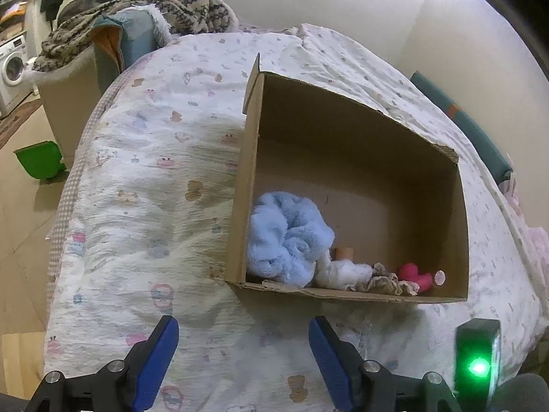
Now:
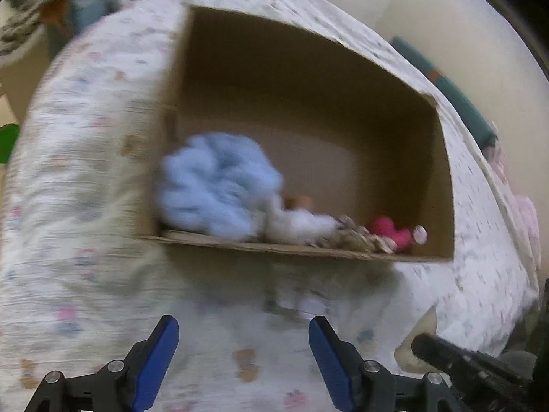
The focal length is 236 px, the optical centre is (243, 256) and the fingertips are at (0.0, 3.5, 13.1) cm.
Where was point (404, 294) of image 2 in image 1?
[424, 330]
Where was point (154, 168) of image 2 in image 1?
[243, 225]
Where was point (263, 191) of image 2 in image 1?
[321, 246]
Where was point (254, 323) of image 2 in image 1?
[305, 354]
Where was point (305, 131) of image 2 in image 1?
[348, 187]
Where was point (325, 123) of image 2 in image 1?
[364, 179]
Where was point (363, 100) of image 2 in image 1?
[396, 159]
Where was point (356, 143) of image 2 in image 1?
[389, 196]
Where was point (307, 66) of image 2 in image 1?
[354, 131]
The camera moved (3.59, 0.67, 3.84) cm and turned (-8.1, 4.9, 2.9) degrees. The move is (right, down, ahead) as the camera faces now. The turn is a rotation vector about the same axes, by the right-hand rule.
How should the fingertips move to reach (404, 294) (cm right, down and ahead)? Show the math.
Same point in image 1: (424, 330)
Lens distortion: too large to triangulate
Estimated depth ≈ 22.5 cm
Right of the camera ≈ 18.7 cm
Down from the camera ≈ 4.5 cm
From the fingertips = (right, down, depth) − fingertips = (18.7, 4.5, 22.5) − (0.0, 3.5, 13.1) = (18.7, 1.0, 9.4) cm
Would closing now pinch that exact spot? no
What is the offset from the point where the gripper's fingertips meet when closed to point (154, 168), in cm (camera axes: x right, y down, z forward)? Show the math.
Same point in image 1: (243, 225)
Lens distortion: too large to triangulate
Estimated depth ≈ 12.0 cm
Right of the camera ≈ -5.0 cm
Down from the camera ≈ -4.9 cm
From the fingertips = (right, down, depth) − fingertips = (-5.0, -4.9, 12.0) − (0.0, 3.5, 13.1) = (-5.0, -8.4, -1.1) cm
Would closing now pinch that exact spot? no
